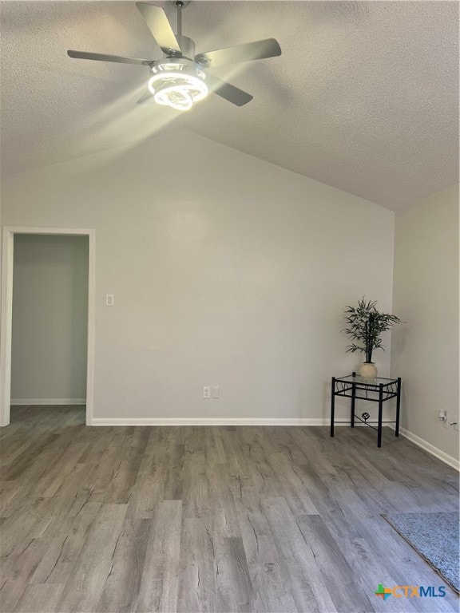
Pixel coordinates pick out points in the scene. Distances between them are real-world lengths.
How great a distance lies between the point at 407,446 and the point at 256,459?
57.6 inches

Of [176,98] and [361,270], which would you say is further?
[361,270]

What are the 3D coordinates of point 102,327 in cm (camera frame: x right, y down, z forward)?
(-133, 22, 449)

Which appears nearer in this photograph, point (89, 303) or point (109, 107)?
point (109, 107)

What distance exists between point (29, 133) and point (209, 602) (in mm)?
3560

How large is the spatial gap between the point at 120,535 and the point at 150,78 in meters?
2.45

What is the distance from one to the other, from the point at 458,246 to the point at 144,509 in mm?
3058

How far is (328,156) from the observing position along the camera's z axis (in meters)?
3.85

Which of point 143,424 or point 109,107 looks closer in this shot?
point 109,107

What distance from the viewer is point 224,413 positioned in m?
4.55

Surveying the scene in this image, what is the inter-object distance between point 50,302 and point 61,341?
0.49 m

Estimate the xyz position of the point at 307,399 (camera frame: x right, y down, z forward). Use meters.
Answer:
(0.83, 0.99, 4.59)

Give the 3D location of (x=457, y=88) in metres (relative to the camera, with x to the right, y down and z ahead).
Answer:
(1.28, -1.23, 2.43)

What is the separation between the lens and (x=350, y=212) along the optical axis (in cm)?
461

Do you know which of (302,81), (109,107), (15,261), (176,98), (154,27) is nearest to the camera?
(154,27)

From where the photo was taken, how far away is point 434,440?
3.76 m

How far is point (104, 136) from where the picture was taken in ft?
13.3

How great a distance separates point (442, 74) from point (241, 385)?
10.6ft

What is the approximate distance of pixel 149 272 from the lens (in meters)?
4.50

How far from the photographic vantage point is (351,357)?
15.1 ft

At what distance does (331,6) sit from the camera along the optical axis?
2094 mm

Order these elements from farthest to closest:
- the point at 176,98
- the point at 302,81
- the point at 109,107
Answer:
the point at 109,107, the point at 302,81, the point at 176,98

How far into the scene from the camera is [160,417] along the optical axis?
4500 millimetres
